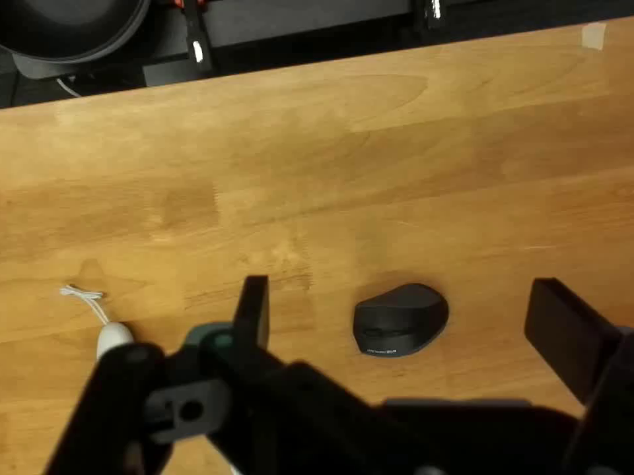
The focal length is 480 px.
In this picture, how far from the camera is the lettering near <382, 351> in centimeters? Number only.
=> 50.0
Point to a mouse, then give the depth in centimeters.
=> <401, 318>, 49.2 cm
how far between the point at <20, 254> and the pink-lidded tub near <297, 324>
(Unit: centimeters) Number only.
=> Not in frame.
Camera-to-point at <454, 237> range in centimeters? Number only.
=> 52.0
